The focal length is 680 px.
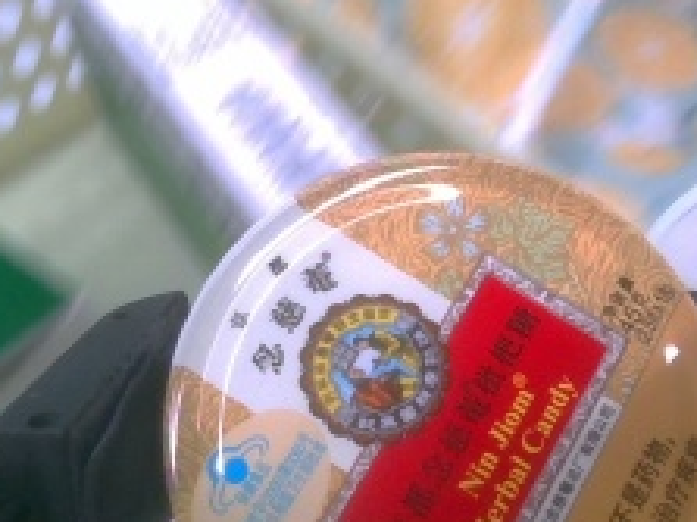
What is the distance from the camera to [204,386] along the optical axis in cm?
7.5

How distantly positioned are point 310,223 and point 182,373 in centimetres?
2.2

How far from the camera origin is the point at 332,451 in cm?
7.2

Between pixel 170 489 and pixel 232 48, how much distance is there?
0.115 metres

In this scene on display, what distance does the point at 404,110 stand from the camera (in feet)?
0.603

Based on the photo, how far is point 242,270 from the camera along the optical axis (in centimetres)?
7.8

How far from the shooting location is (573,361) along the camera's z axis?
0.074 metres

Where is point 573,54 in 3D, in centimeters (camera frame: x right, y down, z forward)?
(10.0, -9.2, 30.2)

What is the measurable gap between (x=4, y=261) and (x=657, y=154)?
24.3cm

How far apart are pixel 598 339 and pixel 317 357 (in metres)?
0.032

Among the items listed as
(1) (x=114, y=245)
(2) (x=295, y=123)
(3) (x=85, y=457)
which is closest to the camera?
(3) (x=85, y=457)

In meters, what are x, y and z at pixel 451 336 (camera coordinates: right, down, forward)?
(0.011, 0.008, 0.075)

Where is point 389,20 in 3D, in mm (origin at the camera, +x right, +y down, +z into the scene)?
(18, -104, 298)

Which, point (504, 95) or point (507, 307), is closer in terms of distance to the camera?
point (507, 307)

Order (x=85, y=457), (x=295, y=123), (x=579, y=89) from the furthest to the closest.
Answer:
(x=579, y=89)
(x=295, y=123)
(x=85, y=457)

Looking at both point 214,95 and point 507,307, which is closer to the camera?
point 507,307

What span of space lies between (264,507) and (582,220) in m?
0.048

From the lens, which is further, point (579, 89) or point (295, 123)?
point (579, 89)

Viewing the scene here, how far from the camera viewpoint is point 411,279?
76 millimetres

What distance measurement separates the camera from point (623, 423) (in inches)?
2.89

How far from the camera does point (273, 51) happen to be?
0.533 feet

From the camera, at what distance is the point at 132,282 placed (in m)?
0.233

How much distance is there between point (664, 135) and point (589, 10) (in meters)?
0.075
